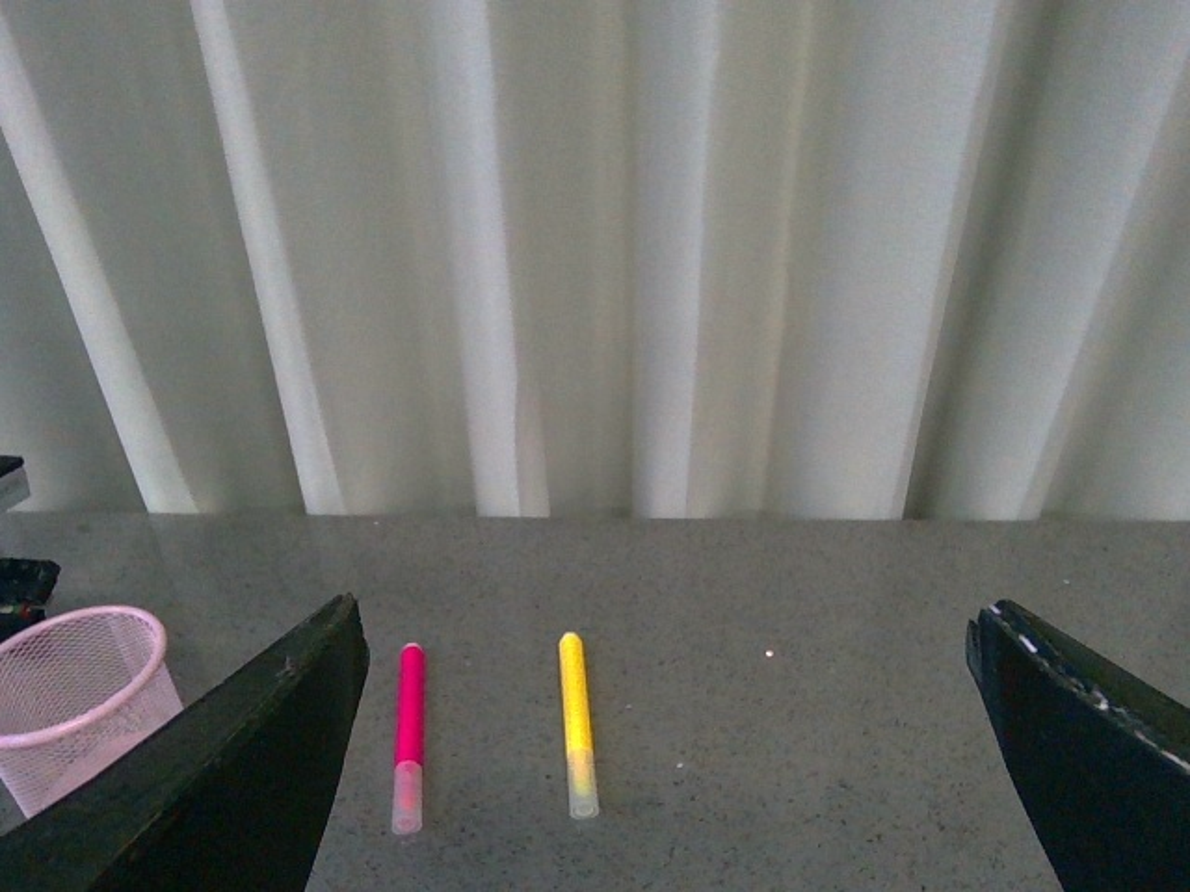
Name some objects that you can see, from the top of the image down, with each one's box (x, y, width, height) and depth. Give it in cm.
pink plastic basket: [0, 606, 182, 212], 39.4 cm
yellow marker: [558, 632, 41, 188], 39.9 cm
pink marker: [392, 643, 34, 191], 45.8 cm

